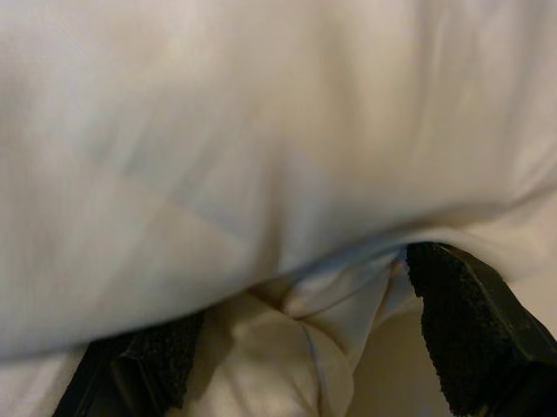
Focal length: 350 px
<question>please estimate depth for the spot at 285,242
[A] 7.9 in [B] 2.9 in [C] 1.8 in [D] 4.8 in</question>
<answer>B</answer>
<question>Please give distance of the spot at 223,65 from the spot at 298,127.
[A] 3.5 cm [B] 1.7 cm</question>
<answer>B</answer>
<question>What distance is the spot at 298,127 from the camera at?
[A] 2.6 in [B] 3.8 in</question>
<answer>A</answer>
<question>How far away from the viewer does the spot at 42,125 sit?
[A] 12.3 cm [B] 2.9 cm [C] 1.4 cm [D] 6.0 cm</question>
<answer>D</answer>
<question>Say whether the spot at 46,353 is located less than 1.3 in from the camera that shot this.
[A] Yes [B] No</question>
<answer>B</answer>
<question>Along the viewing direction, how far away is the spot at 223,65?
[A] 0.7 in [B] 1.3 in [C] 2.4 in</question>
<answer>C</answer>
